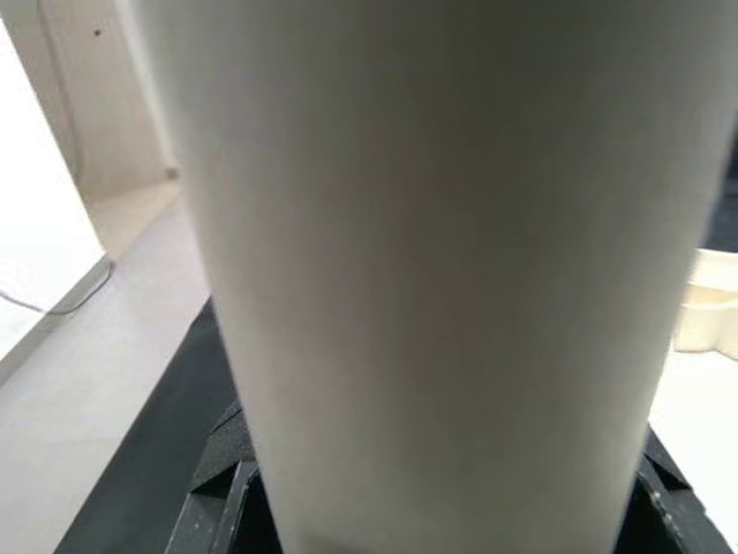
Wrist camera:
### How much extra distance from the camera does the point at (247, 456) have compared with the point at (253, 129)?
about 26 mm

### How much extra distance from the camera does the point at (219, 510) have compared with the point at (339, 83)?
about 24 mm

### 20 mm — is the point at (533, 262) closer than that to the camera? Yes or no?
no

